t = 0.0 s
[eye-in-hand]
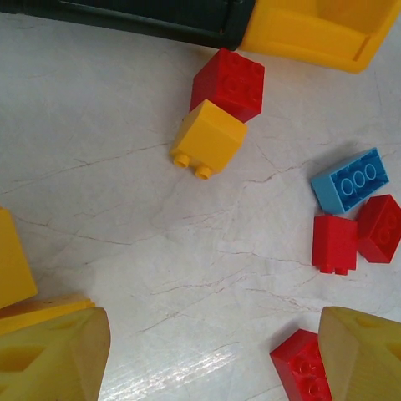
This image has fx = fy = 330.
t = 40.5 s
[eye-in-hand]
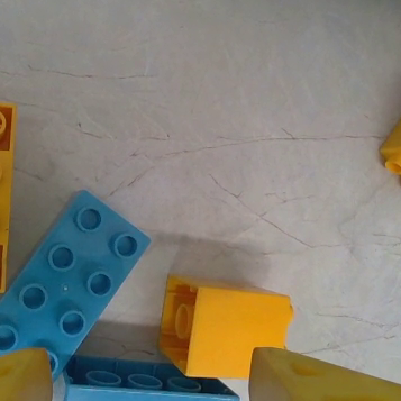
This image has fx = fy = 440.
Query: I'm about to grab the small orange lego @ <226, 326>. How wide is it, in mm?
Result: 32 millimeters
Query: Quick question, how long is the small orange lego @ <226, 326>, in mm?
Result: 48 millimeters
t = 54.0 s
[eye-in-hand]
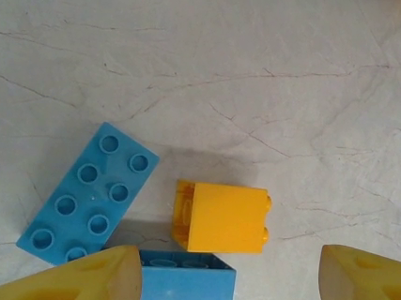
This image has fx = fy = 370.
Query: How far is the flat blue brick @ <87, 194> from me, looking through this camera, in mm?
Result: 162 millimeters
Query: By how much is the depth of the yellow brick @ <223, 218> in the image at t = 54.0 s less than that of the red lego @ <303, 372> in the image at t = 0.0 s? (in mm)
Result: 34 millimeters
